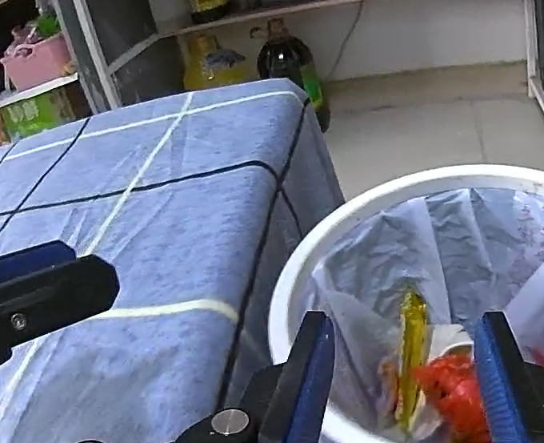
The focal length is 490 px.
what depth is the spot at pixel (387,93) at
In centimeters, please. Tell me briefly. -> The spot at pixel (387,93) sits 136.7cm from the camera.
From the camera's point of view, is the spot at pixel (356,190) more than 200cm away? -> Nope
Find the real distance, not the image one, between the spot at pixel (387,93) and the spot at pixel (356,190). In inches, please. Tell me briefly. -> The 3D distance between the spot at pixel (387,93) and the spot at pixel (356,190) comes to 16.5in.
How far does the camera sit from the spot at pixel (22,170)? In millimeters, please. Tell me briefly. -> Looking through the camera, the spot at pixel (22,170) is about 604mm away.
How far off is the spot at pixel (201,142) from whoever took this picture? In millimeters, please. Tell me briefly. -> The camera is separated from the spot at pixel (201,142) by 493mm.
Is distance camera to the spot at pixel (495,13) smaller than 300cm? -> Yep
